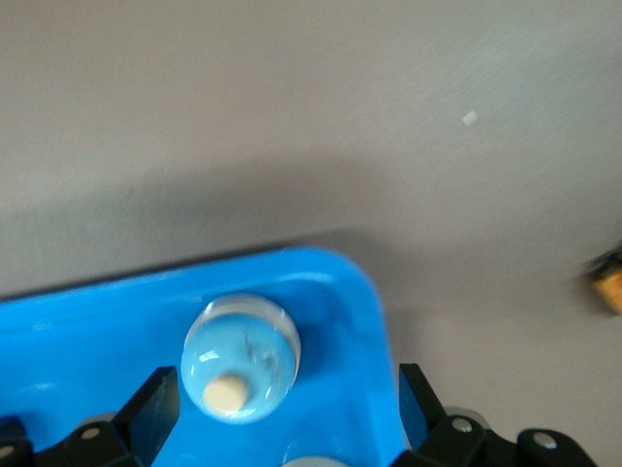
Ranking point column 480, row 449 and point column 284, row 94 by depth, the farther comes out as point column 284, row 94.
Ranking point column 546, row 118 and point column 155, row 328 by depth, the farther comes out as point column 155, row 328.
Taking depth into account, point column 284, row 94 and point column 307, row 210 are 2 inches apart.
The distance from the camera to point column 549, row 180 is 7 inches.
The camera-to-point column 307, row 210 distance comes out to 8 inches.
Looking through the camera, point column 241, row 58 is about 7 inches away.
